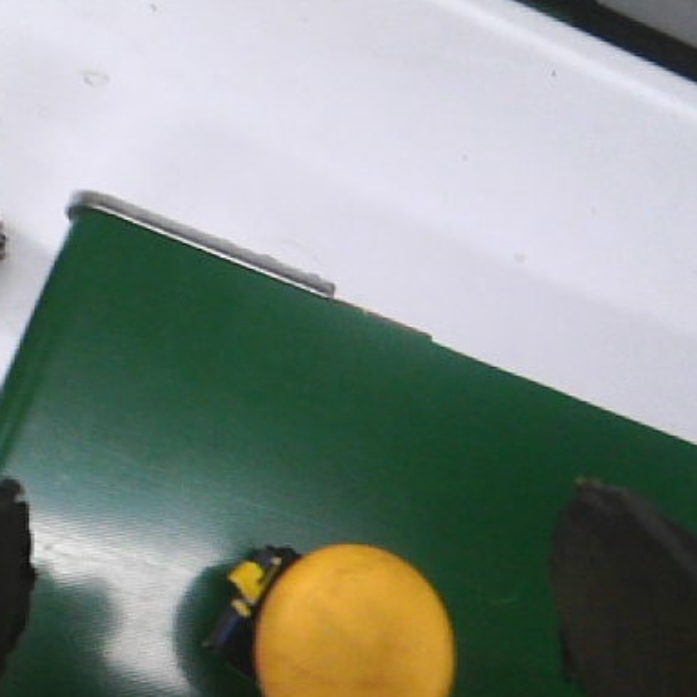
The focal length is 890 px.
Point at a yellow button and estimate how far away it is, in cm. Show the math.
Location: (354, 634)
Edge pixels: (256, 653), (454, 653)
Size in pixels = 454 - 256 = 198 px
True size ~ 3.8 cm
Depth = focal length * true size / size in pixels = 890 * 3.8 / 198 = 17.1 cm
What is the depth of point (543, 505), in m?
0.26
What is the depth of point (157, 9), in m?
0.36
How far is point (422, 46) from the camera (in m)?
0.39
